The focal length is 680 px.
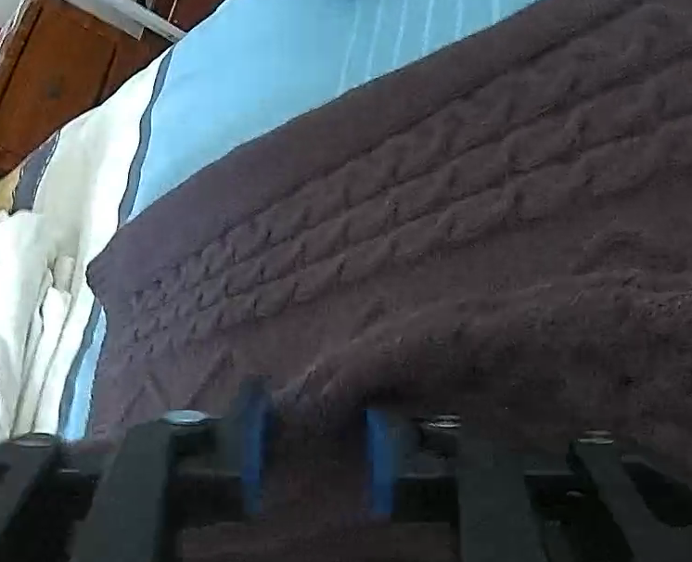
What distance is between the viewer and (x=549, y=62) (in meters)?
0.253

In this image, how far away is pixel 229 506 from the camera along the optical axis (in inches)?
3.49

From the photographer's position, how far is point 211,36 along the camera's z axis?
1.924 ft

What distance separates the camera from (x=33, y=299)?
621 millimetres

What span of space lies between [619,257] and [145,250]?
0.362 metres

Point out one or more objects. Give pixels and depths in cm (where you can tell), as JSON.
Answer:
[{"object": "wooden nightstand", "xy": [57, 67], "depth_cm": 130.4}, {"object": "dark brown cable-knit sweater", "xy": [642, 169]}, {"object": "blue bedsheet", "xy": [382, 2], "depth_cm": 38.7}]

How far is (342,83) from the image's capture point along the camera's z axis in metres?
0.390

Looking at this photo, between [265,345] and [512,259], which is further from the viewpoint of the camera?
[265,345]

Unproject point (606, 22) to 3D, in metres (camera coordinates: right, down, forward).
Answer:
(0.099, -0.096, 0.236)

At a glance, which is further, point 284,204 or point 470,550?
point 284,204

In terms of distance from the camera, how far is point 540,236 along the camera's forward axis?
0.240 metres

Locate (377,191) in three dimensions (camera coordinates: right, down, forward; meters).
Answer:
(0.014, -0.041, 0.320)

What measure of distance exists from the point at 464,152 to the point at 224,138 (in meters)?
0.254

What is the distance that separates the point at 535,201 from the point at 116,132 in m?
0.583

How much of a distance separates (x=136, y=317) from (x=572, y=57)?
0.359m

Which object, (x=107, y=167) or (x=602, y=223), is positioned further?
(x=107, y=167)

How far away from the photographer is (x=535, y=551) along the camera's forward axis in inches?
2.56

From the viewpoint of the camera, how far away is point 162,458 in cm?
8.2
